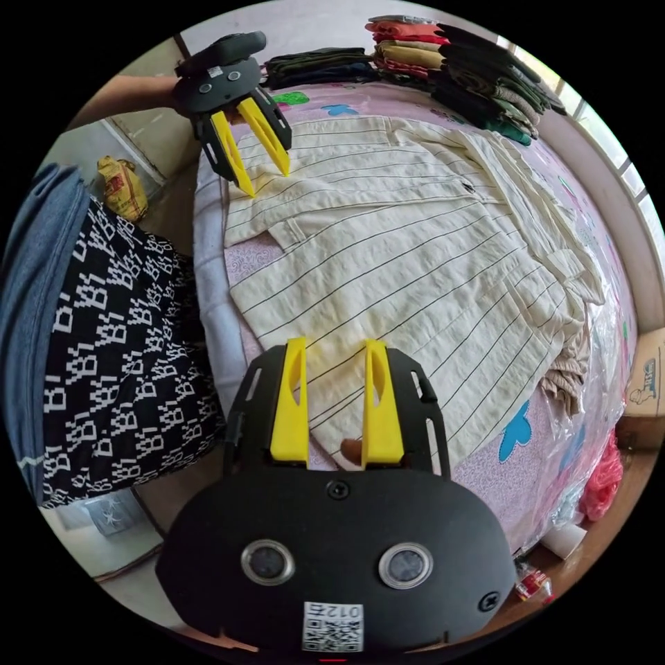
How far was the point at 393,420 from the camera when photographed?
7.1 cm

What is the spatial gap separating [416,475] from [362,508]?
0.062ft

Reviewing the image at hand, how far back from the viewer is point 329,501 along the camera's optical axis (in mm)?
42

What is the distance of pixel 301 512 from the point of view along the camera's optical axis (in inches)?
1.54

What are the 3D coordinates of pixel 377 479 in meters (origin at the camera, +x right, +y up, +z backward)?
(0.012, -0.040, -0.047)

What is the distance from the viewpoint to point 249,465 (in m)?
0.05

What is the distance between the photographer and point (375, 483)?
4.6cm

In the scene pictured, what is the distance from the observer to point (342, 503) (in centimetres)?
4.1

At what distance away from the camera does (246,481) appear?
0.04 meters

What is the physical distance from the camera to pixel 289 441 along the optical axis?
64 millimetres

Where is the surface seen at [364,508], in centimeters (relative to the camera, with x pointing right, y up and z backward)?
(0.8, -4.5, -4.0)

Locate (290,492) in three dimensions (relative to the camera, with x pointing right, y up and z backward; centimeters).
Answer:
(-1.2, -4.2, -4.3)

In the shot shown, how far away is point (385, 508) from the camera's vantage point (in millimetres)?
40
